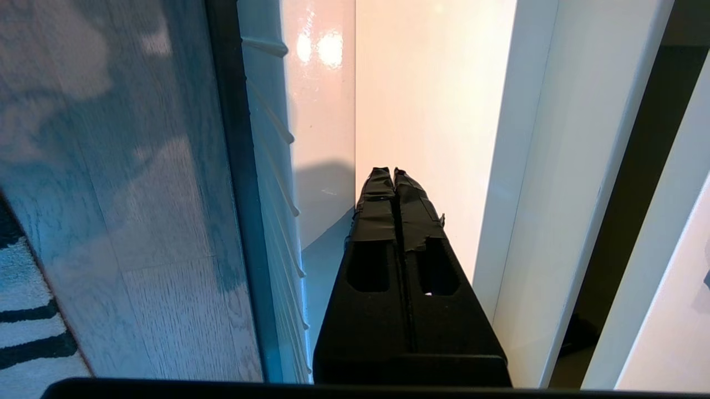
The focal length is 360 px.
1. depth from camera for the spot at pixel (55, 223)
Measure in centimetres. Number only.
45.0
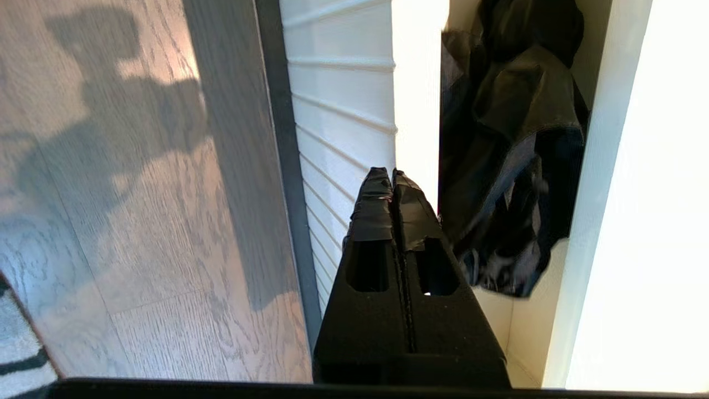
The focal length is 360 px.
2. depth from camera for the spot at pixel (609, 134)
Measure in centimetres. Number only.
17.9
